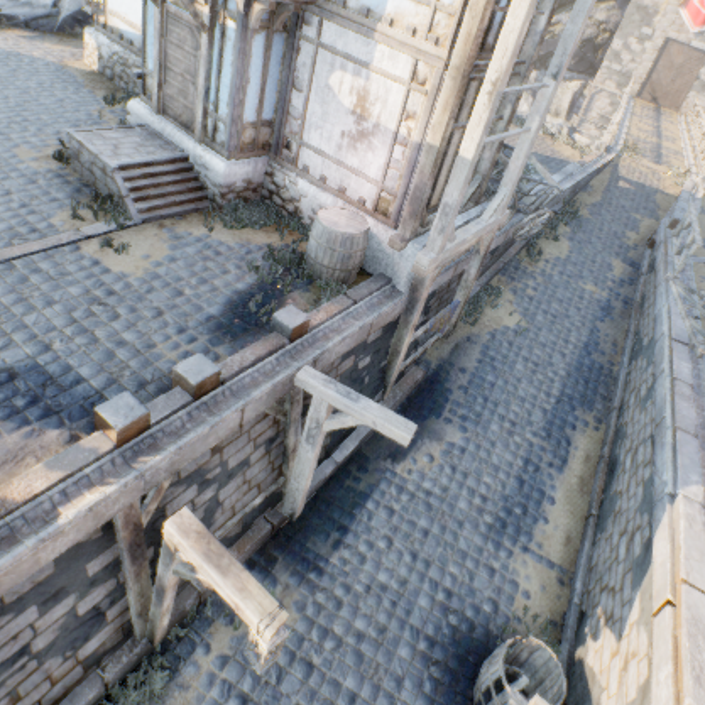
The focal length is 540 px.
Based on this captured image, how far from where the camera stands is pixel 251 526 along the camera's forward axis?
9168 mm

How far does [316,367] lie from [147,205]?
446 cm

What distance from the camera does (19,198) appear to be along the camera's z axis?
30.9ft

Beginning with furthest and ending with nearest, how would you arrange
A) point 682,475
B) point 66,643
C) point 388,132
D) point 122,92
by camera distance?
point 122,92 > point 388,132 > point 682,475 > point 66,643

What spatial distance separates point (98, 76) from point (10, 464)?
12.5 meters

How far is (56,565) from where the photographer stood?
6120mm

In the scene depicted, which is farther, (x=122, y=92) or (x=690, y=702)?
(x=122, y=92)

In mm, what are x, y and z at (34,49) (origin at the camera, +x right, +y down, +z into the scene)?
(-8783, -8458, 14793)

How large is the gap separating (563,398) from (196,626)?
8.75m

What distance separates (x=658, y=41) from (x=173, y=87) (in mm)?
35493

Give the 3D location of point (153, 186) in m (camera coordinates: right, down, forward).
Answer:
(-3.63, -3.09, 9.92)

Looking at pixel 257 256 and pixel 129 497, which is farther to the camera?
pixel 257 256

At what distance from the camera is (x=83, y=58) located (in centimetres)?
1519

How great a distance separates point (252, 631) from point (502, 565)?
18.2 ft

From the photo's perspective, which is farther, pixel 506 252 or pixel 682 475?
pixel 506 252

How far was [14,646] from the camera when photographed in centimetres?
616

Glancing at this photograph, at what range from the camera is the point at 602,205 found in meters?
18.5

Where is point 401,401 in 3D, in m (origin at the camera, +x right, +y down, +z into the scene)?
(1.10, 0.99, 11.82)

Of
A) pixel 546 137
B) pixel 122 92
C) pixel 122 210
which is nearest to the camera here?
pixel 122 210

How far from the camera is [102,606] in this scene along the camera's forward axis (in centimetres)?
701

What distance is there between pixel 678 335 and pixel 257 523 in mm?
8942

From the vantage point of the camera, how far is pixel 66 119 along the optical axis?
12066mm

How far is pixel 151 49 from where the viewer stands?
1048 cm
